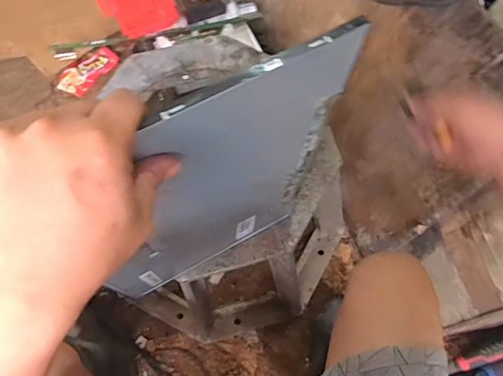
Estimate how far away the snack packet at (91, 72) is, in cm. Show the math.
Endpoints: (62, 92), (111, 49)
Physical span ≈ 16.5 cm
Span in the image = sqrt((111 - 62)^2 + (92 - 49)^2) = 65 px
Focal length ≈ 470 px
Distance = focal length * physical span / span in the image = 470 * 16.5 / 65 = 119.3 cm
